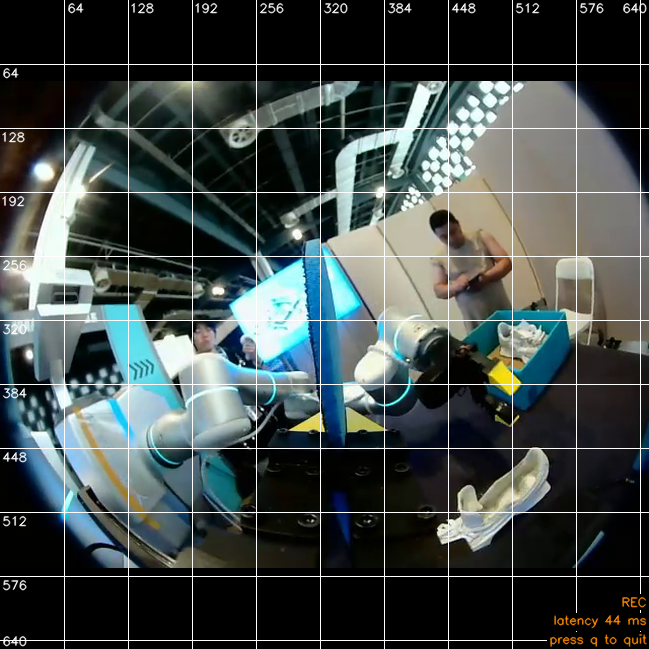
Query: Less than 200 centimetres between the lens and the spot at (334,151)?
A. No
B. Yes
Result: A
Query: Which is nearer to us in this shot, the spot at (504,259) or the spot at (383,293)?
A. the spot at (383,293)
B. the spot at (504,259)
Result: B
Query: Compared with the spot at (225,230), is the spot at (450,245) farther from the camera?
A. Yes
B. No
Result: B
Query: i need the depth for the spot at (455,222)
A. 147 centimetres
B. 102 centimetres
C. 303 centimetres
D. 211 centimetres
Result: B
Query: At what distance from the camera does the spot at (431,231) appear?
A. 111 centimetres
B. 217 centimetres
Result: B
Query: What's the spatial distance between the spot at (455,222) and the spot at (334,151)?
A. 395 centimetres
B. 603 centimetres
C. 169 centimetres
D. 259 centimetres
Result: A
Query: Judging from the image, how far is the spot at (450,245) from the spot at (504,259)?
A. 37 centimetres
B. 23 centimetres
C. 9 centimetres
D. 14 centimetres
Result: A
